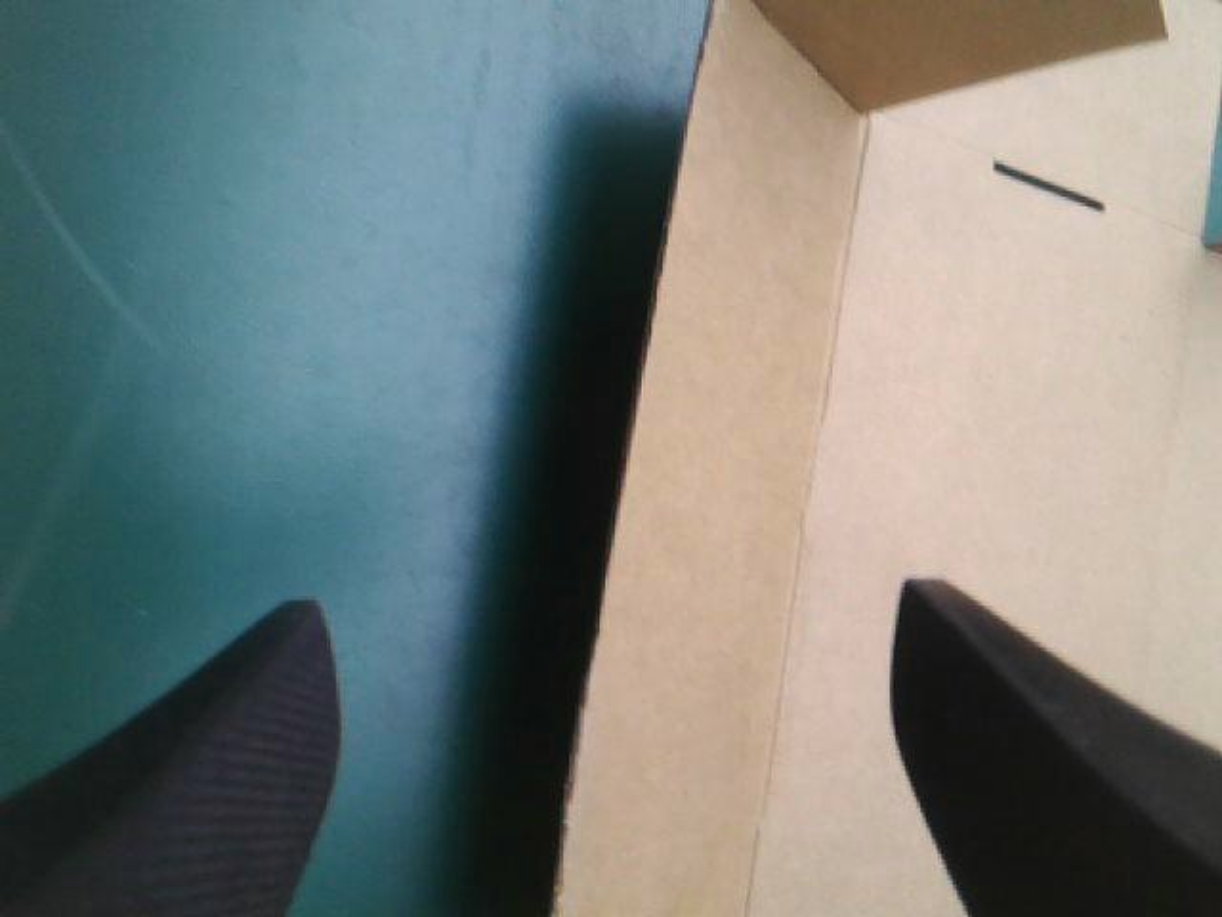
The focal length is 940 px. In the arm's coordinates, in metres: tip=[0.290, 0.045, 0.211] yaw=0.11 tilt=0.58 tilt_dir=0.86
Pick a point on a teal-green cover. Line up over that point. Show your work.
Teal-green cover: at (329, 247)
Going straight down, the gripper lands at: (377, 549)
Gap right in the image ≈ -0.010 m
Gap up in the image ≈ 0.080 m
Image right, in the arm's axes = (cos(yaw), sin(yaw)) = (cos(0.11), sin(0.11)) = (0.994, 0.110)
Image up, in the arm's axes = (-sin(yaw), cos(yaw)) = (-0.110, 0.994)
Move = gap right * image right + gap up * image up = -0.010 * (0.994, 0.110) + 0.080 * (-0.110, 0.994) = (-0.019, 0.078) m
Goal = tip + move = (0.290, 0.045) + (-0.019, 0.078) = (0.271, 0.123) m
Length of the move = sqrt((-0.019)^2 + 0.078^2) = 0.080 m
Lined up already (within 0.02 m)? 0.080 >= 0.02, so no
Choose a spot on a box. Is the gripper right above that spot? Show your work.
Box: at (930, 362)
Going straight down, the gripper lands at: (377, 549)
Gap right in the image ≈ 0.193 m
Gap up in the image ≈ 0.051 m
Image right, in the arm's axes = (cos(yaw), sin(yaw)) = (cos(0.11), sin(0.11)) = (0.994, 0.110)
Image up, in the arm's axes = (-sin(yaw), cos(yaw)) = (-0.110, 0.994)
Move = gap right * image right + gap up * image up = 0.193 * (0.994, 0.110) + 0.051 * (-0.110, 0.994) = (0.186, 0.072) m
Goal = tip + move = (0.290, 0.045) + (0.186, 0.072) = (0.476, 0.117) m
Length of the move = sqrt(0.186^2 + 0.072^2) = 0.199 m
Lined up (within 0.02 m)? 0.199 >= 0.02, so no
